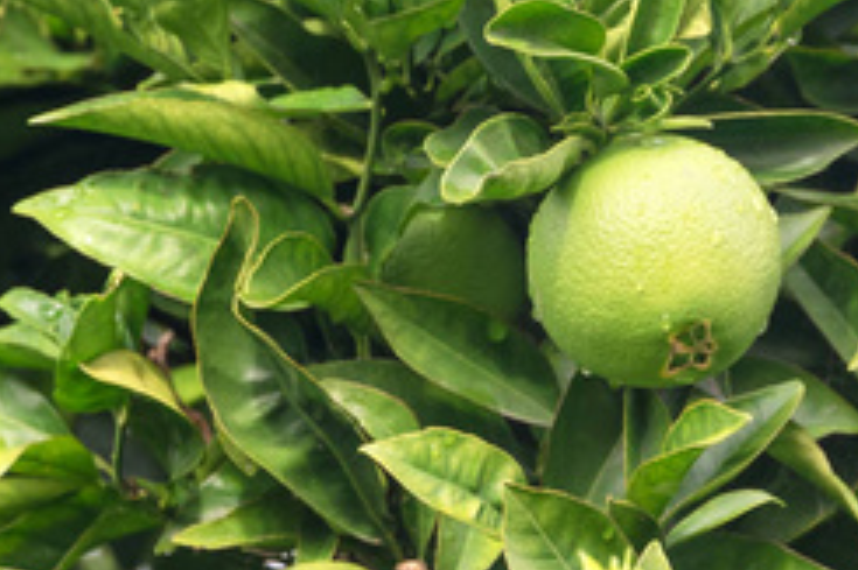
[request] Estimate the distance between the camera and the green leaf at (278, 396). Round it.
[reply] 0.77 metres
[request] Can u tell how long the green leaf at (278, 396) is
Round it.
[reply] 0.08 metres
